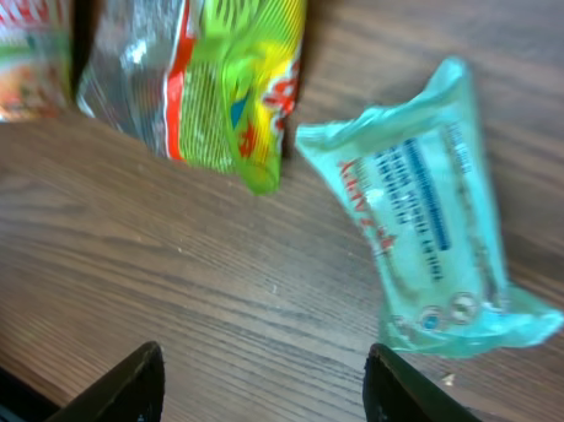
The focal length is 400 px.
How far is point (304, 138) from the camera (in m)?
0.203
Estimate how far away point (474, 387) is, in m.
0.212
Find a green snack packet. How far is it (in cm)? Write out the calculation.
Location: (397, 160)
Edges: (382, 107), (486, 350)
Size in pixels = sqrt((486 - 382)^2 + (350 - 107)^2) = 264 px
Physical size ≈ 11.6 cm
Depth = focal length * physical size / size in pixels = 400 * 11.6 / 264 = 17.6 cm
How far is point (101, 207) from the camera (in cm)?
28.3
